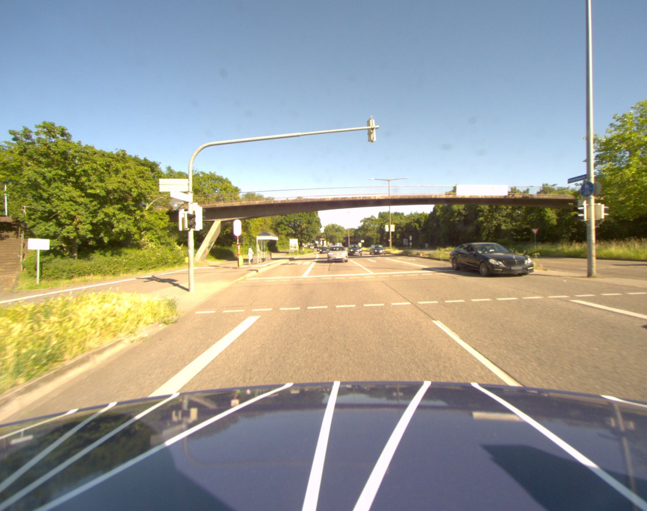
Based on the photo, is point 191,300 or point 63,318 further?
point 191,300

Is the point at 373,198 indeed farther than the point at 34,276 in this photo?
Yes

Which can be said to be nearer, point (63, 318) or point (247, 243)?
point (63, 318)

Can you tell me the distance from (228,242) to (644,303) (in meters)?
39.1

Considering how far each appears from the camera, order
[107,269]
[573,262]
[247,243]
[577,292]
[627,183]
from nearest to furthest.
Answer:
1. [577,292]
2. [107,269]
3. [573,262]
4. [627,183]
5. [247,243]

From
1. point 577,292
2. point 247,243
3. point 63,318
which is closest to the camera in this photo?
point 63,318

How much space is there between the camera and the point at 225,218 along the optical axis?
26.1 m

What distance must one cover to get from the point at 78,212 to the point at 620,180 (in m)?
31.0

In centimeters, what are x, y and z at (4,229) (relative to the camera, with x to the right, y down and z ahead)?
(-2269, -187, 2039)

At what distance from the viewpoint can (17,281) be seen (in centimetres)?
1373

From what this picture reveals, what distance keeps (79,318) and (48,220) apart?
1307cm

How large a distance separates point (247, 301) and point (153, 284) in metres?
7.19

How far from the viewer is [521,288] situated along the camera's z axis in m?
8.71

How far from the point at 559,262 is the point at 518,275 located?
9110 mm

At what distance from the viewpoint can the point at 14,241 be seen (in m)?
18.4

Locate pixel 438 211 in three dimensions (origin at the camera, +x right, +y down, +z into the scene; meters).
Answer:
(30.07, -11.48, 67.32)

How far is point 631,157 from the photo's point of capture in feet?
55.0

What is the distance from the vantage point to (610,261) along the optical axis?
1622 centimetres

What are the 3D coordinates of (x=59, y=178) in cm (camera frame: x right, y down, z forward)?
(-1245, -366, 1330)

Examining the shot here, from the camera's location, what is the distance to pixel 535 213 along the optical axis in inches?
1403

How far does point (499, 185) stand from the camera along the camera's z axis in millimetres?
24490

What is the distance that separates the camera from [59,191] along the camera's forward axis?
42.7 feet

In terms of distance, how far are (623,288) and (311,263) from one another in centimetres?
2055
